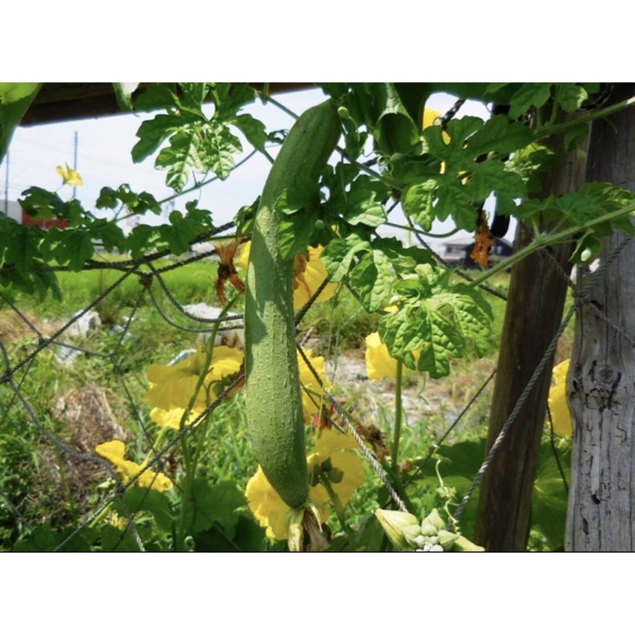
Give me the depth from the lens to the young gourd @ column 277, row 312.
Approx. 82.9 centimeters
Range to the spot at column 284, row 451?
Approx. 82.3 centimeters
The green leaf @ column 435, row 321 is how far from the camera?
Approx. 74.3 centimeters
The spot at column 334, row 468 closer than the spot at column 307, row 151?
No
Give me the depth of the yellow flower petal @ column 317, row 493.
Approx. 106.7 centimeters
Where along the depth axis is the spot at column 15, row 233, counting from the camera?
Approx. 102.5 centimeters
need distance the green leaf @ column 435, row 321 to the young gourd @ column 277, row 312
Approx. 13.7 centimeters
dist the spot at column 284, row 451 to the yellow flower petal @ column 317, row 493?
Approx. 25.5 centimeters
